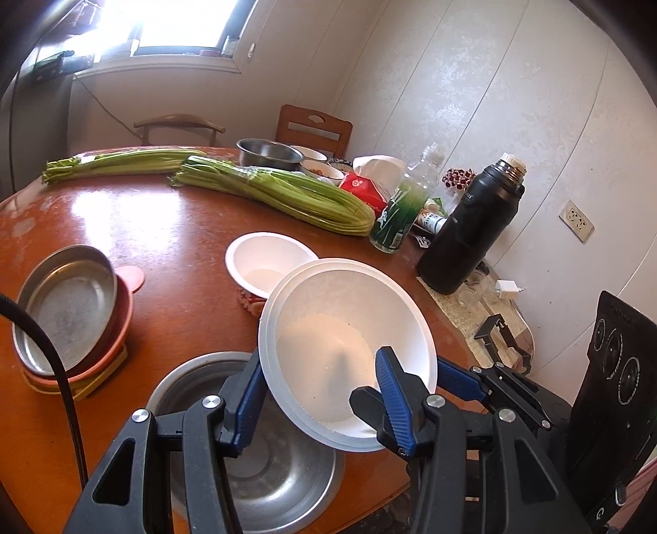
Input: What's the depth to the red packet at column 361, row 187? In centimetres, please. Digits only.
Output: 50.0
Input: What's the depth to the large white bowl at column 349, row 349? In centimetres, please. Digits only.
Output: 16.9
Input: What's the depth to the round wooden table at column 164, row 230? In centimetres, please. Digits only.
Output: 30.8
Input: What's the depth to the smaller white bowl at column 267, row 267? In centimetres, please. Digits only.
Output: 31.7
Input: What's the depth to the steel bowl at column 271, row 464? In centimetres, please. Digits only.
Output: 16.9
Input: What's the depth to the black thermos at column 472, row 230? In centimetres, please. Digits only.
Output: 37.2
